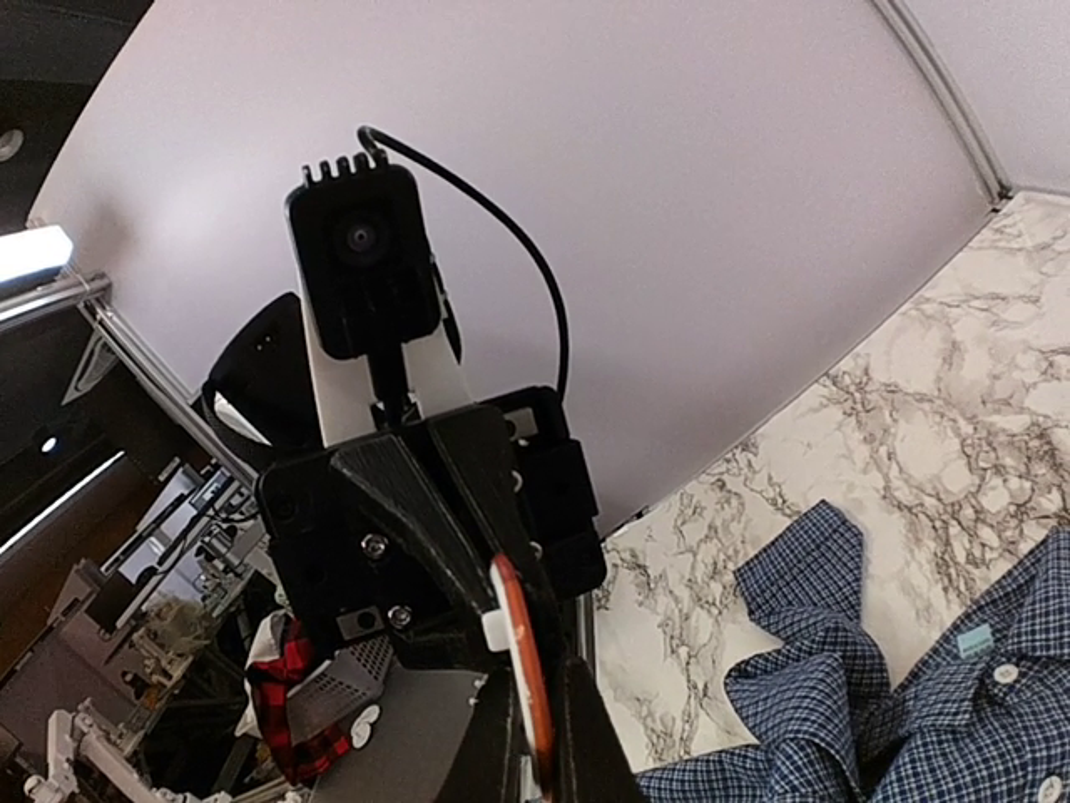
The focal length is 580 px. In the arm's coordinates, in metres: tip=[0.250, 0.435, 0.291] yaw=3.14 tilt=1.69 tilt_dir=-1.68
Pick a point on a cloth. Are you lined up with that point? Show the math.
Cloth: pixel (975, 726)
Spot straight below the gripper: (527, 690)
Error right in the image ≈ 0.073 m
Error up in the image ≈ 0.042 m (measured in the arm's xy plane; from this camera angle, the point appears below the landing spot)
Image right, in the arm's axes = (cos(yaw), sin(yaw)) = (cos(3.14), sin(3.14)) = (-1.000, 0.002)
Image up, in the arm's axes = (-sin(yaw), cos(yaw)) = (-0.002, -1.000)
Move = error right · image right + error up · image up = 0.073 · (-1.000, 0.002) + 0.042 · (-0.002, -1.000) = (-0.073, -0.042) m
Target = tip + move = (0.250, 0.435) + (-0.073, -0.042) = (0.177, 0.393) m
Distance to move = √((-0.073)² + (-0.042)²) = 0.084 m
Lined up (within 0.02 m)? 0.084 ≥ 0.02, so no
